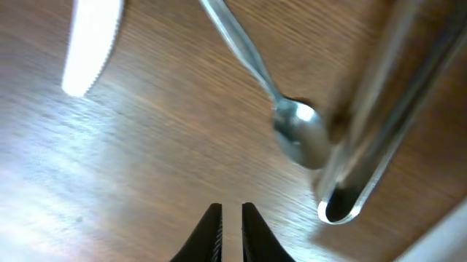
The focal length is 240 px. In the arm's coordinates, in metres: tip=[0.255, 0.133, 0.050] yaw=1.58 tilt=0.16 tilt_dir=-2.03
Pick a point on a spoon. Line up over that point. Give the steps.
Spoon: pixel (297, 122)
Where the gripper would land: (246, 149)
Error right in the image ~ 0.029 m
Error up in the image ~ 0.020 m
Image right, in the arm's axes = (cos(yaw), sin(yaw)) = (cos(1.58), sin(1.58)) = (-0.009, 1.000)
Image up, in the arm's axes = (-sin(yaw), cos(yaw)) = (-1.000, -0.009)
Move = error right * image right + error up * image up = 0.029 * (-0.009, 1.000) + 0.020 * (-1.000, -0.009) = (-0.020, 0.029) m
New position = tip + move = (0.255, 0.133) + (-0.020, 0.029) = (0.235, 0.162) m
Length of the move = sqrt((-0.020)**2 + 0.029**2) = 0.035 m
Lined up already (within 0.02 m)? 0.035 >= 0.02, so no
